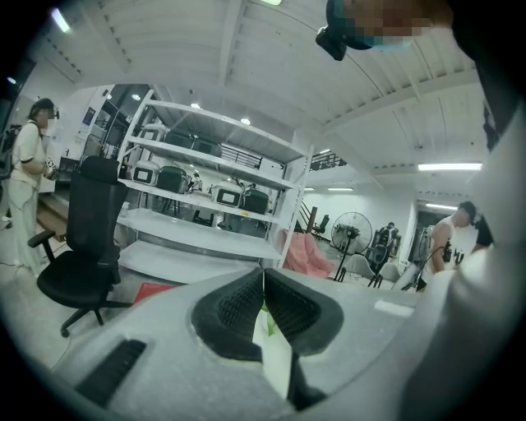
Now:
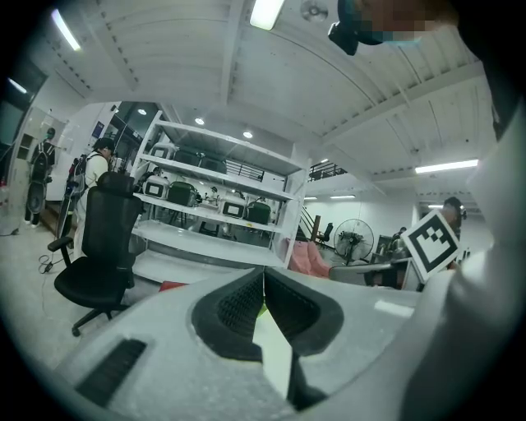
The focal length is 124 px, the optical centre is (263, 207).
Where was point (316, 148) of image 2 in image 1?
[318, 136]
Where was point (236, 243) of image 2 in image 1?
[231, 234]
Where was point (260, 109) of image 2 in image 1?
[260, 92]
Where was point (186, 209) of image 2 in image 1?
[177, 196]
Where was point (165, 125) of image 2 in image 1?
[156, 104]
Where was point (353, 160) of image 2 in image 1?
[355, 152]
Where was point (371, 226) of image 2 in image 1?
[370, 220]
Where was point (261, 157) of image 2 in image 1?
[260, 141]
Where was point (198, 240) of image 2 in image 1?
[191, 230]
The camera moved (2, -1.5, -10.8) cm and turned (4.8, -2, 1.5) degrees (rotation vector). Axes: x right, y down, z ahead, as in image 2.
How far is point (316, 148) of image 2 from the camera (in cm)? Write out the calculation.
In image 1: (318, 136)
Lens distortion: too large to triangulate
Depth ≈ 232.7 cm
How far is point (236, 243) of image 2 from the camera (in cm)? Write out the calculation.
In image 1: (231, 234)
Lens distortion: small
Corrected for the turn = (231, 234) rotated by (-4.8, 2, -1.5) degrees = (236, 246)
Disparity in y = 246 − 243 = 3 px, too small to triangulate
Depth ≈ 177.9 cm
